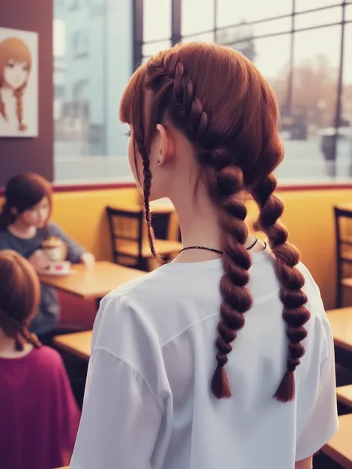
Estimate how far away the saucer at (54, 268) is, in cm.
333.8
